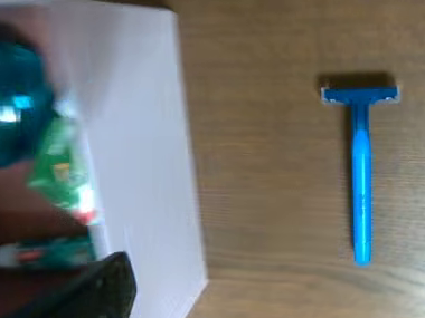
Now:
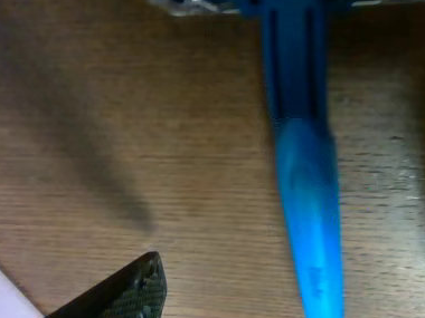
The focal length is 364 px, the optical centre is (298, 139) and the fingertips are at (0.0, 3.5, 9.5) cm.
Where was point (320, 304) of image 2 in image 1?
[361, 218]
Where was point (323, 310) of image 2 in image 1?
[363, 224]
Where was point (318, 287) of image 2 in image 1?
[362, 207]
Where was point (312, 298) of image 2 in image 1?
[358, 214]
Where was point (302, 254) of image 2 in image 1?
[356, 186]
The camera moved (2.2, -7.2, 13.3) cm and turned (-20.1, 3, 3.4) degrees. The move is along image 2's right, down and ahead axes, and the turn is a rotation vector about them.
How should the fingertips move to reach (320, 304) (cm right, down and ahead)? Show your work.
In image 1: (361, 218)
Lens distortion: small
Corrected for the turn = (361, 218) rotated by (20.1, -3, -3.4) degrees = (341, 85)
Disparity in y = 85 - 304 = -219 px
Pixels from centre = 85 - 139 = -54 px
Depth = (focal length * move down - pixels from centre * move ahead) / disparity = (364 * (-7.2) - (-54) * 13.3) / (-219) = (-2620.8 - (-718.2)) / (-219) = -1902.6 / (-219) = 8.7 cm
Right of the camera = (x - centre x) * depth / focal length = (320 - 298) * 8.7 / 364 = 0.5 cm
Down from the camera = (y - centre y) * depth / focal length = (304 - 139) * 8.7 / 364 = 3.9 cm
From the fingertips = (right, down, depth) - fingertips = (0.5, 3.9, 8.7) - (0.0, 3.5, 9.5) = (0.5, 0.4, -0.8) cm
Is that point where the fingertips would close? yes
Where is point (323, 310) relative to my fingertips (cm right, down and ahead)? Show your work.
In image 1: (363, 224)
Lens distortion: small
Corrected for the turn = (363, 224) rotated by (20.1, -3, -3.4) degrees = (343, 91)
Disparity in y = 91 - 310 = -219 px
Pixels from centre = 91 - 139 = -48 px
Depth = (focal length * move down - pixels from centre * move ahead) / disparity = (364 * (-7.2) - (-48) * 13.3) / (-219) = (-2620.8 - (-638.4)) / (-219) = -1982.4 / (-219) = 9.1 cm
Right of the camera = (x - centre x) * depth / focal length = (323 - 298) * 9.1 / 364 = 0.6 cm
Down from the camera = (y - centre y) * depth / focal length = (310 - 139) * 9.1 / 364 = 4.3 cm
From the fingertips = (right, down, depth) - fingertips = (0.6, 4.3, 9.1) - (0.0, 3.5, 9.5) = (0.6, 0.8, -0.4) cm
Is that point where the fingertips would close? yes
